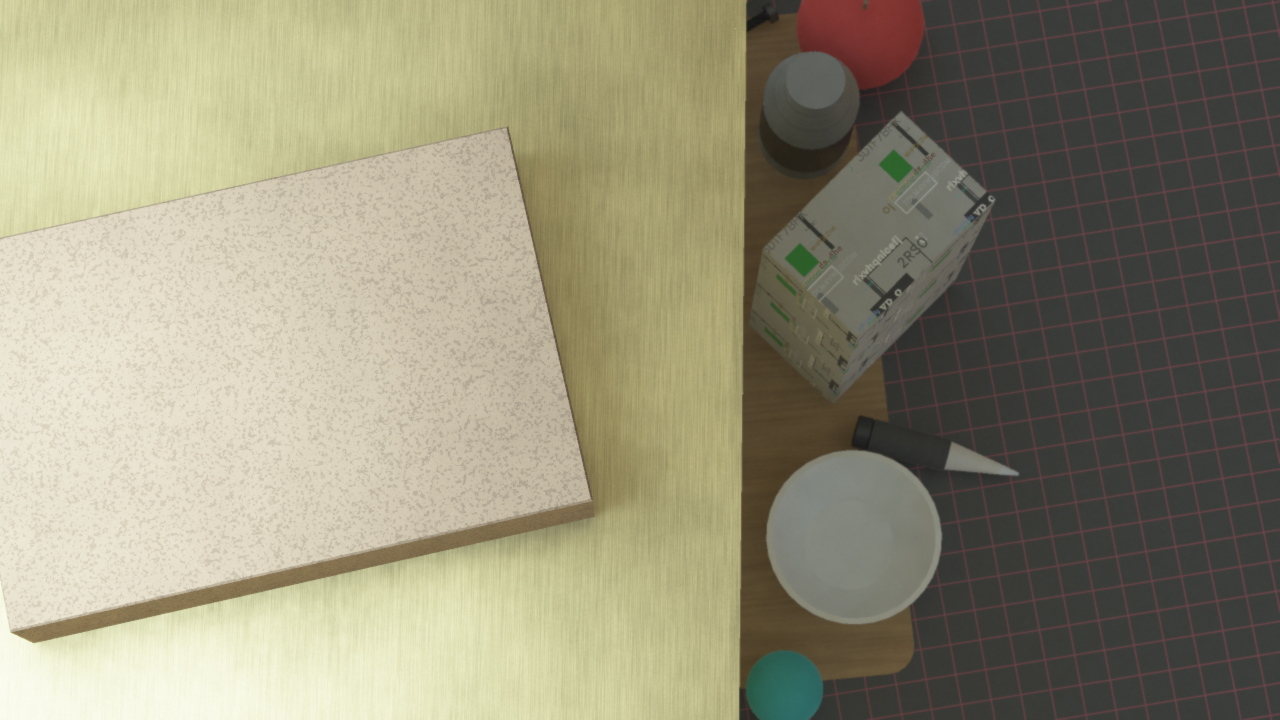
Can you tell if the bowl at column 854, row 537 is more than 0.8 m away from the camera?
Yes.
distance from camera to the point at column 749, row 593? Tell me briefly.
Maybe 1.54 m.
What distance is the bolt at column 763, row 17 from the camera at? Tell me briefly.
About 1.60 m from the camera.
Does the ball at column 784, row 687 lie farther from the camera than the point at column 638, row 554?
Yes.
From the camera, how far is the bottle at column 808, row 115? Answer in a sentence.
It's roughly 1.50 m from the lens.
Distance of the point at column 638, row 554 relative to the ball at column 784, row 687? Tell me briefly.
Around 0.40 m, point to point.
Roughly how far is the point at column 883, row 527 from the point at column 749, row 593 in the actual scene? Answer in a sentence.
I get 0.08 m.
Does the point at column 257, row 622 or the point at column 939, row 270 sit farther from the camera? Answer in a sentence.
The point at column 939, row 270 is further away.
